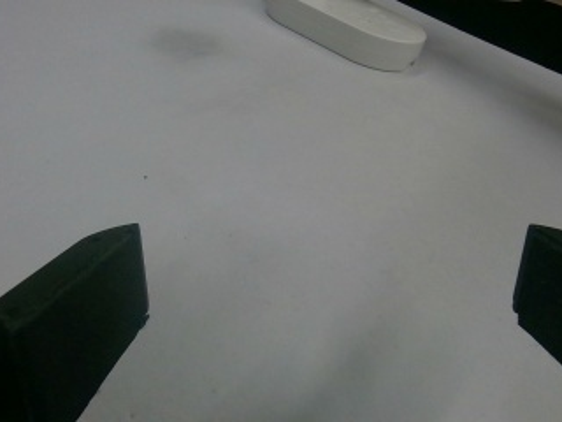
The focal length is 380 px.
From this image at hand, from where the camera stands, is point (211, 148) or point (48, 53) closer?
point (211, 148)

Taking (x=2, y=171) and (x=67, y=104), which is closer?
(x=2, y=171)

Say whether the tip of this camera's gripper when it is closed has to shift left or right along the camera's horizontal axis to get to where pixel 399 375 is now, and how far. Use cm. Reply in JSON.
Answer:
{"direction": "right", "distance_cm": 3.5}

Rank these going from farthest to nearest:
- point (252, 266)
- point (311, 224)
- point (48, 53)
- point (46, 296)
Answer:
point (48, 53) > point (311, 224) > point (252, 266) > point (46, 296)

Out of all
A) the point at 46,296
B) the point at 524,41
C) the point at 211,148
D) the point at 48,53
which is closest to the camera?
the point at 46,296

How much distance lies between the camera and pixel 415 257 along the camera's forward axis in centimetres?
20.3

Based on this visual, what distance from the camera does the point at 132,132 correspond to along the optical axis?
0.749 feet

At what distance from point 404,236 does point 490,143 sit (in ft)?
0.526

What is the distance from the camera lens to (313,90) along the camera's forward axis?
1.019ft

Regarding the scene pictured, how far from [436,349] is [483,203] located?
126mm

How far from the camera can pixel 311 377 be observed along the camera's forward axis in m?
0.147

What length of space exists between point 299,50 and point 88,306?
0.341 metres

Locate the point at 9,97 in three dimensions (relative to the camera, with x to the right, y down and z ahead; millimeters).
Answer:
(-160, -67, 229)

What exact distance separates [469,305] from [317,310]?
0.265 feet

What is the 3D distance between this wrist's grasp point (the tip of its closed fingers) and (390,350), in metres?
0.079

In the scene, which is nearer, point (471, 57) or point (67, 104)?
point (67, 104)

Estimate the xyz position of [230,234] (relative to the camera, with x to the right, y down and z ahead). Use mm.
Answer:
(-24, 12, 189)

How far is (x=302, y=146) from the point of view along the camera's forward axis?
0.253 metres

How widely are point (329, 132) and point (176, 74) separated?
12.1 centimetres

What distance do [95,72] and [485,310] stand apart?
0.283 metres

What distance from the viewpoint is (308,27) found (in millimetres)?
376

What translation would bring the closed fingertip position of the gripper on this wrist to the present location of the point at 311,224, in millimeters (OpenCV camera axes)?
(3, 0, 92)

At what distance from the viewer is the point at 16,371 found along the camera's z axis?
56 millimetres

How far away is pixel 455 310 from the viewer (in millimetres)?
183

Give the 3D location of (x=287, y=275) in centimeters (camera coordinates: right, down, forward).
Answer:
(0.3, 3.0, 17.9)

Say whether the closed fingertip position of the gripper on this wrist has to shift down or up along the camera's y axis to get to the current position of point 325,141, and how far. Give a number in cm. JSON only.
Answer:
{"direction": "up", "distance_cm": 5.5}

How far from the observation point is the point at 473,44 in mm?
488
